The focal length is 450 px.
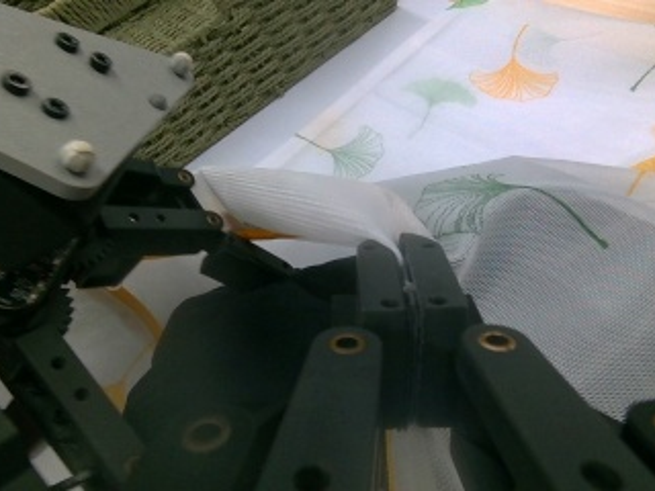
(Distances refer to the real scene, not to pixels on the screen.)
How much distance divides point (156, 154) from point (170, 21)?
0.708 feet

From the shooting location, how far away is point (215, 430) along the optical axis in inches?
2.26

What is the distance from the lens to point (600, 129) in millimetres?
252

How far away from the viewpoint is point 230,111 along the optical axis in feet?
1.083

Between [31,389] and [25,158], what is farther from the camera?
[31,389]

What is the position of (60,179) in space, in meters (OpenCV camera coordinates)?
(-0.048, -0.012, 0.082)

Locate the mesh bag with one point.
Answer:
[621, 285]

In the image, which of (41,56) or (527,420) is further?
(41,56)

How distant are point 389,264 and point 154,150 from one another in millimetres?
260

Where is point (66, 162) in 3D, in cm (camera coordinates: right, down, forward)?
(-4.7, -1.5, 8.4)

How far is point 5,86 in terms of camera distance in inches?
3.35

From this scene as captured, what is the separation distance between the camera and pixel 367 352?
7.0cm

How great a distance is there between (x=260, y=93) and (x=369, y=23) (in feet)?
0.365

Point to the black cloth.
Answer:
(232, 346)

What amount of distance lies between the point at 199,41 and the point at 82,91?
227mm

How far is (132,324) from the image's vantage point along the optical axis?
0.254 metres

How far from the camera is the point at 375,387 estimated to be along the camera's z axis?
0.203ft

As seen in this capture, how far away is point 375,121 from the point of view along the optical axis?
0.988 feet

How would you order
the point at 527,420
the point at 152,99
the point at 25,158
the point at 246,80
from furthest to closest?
1. the point at 246,80
2. the point at 152,99
3. the point at 25,158
4. the point at 527,420
